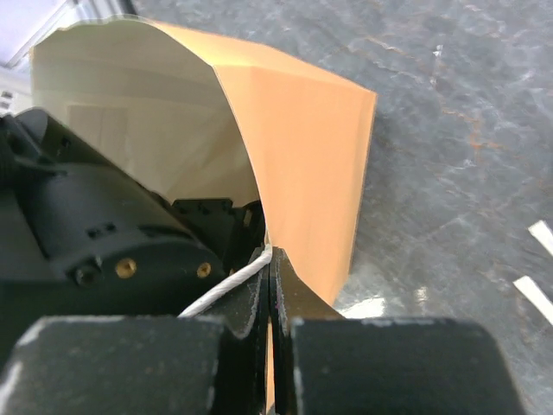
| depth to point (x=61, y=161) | 12 centimetres |
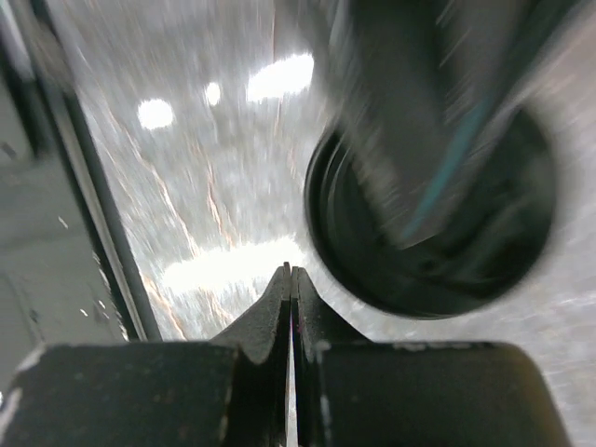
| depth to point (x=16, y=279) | 26 centimetres |
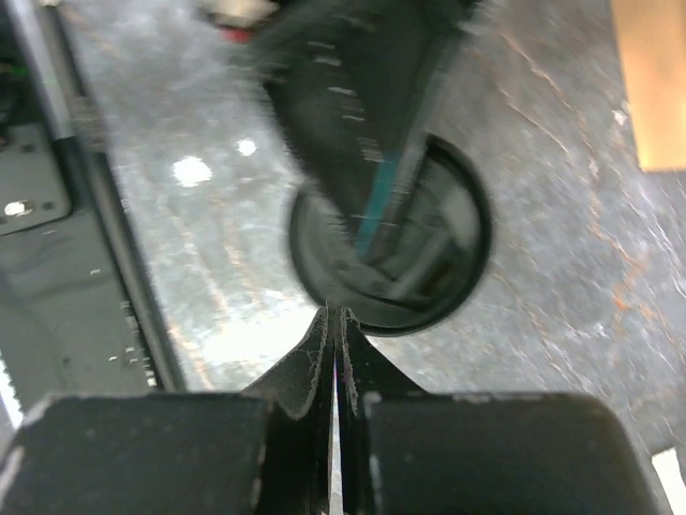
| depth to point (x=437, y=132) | 26 centimetres |
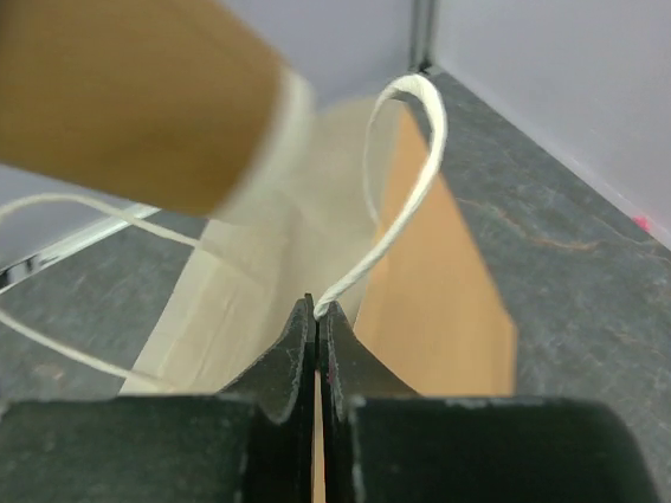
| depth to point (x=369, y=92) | 76 centimetres |
